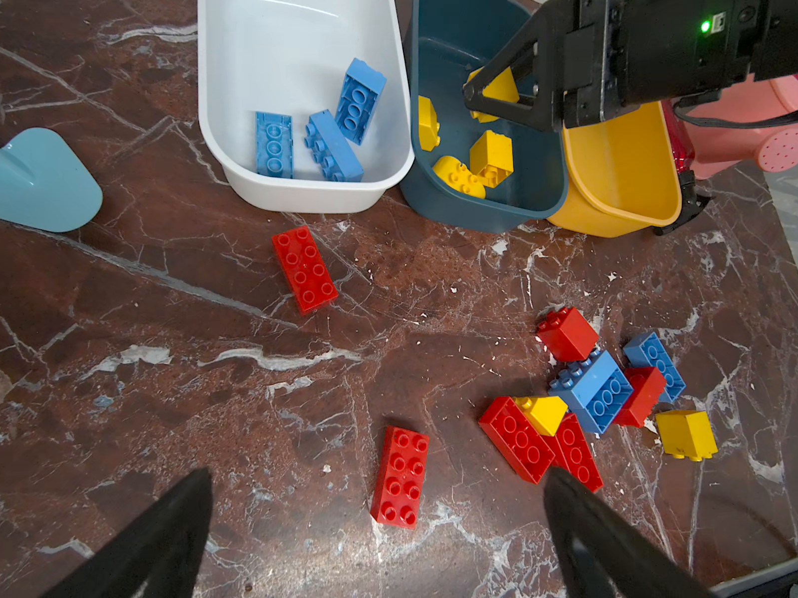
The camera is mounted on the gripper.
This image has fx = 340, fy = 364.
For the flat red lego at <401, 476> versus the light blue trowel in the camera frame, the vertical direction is down.
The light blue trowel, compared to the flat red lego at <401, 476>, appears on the left side in the image.
